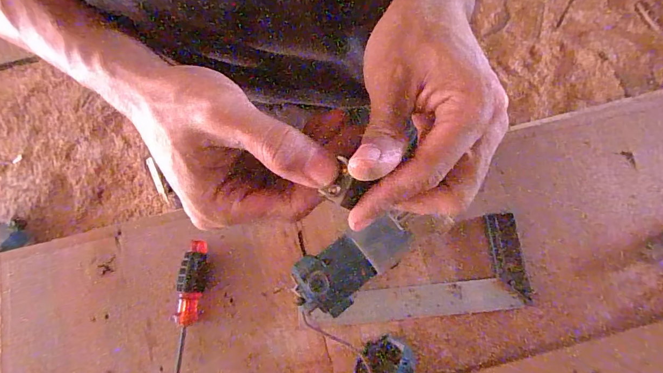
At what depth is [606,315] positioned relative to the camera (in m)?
0.501

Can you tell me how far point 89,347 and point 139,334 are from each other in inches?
2.45

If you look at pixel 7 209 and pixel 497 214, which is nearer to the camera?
pixel 497 214

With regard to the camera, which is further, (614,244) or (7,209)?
(7,209)

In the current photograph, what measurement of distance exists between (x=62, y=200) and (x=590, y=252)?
165.3 centimetres

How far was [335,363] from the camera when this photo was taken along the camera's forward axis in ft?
1.552

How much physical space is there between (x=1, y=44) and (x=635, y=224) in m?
2.537

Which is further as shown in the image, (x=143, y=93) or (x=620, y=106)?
(x=620, y=106)

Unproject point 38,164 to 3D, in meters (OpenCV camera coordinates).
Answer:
(-1.187, -0.090, 1.499)

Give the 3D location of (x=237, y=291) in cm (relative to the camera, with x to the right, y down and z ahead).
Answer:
(-12.8, 14.2, 50.5)

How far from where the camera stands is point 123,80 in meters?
0.197

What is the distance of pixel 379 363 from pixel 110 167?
1358 millimetres

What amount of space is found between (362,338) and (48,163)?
1577 mm

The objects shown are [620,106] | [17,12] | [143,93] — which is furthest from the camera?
[620,106]

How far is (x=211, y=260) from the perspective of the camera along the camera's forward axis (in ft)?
1.664

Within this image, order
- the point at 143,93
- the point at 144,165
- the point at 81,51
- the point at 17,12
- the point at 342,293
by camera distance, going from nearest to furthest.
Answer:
the point at 143,93 < the point at 81,51 < the point at 17,12 < the point at 342,293 < the point at 144,165

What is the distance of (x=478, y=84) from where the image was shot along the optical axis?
0.168 metres

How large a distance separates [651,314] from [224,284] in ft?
1.893

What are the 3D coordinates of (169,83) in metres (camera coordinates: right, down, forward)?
(-0.080, -0.051, 0.183)

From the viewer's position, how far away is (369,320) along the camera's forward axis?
0.490 meters

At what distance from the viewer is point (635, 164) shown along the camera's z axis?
0.565m

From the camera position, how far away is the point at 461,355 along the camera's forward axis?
0.485m

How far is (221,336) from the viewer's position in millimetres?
484
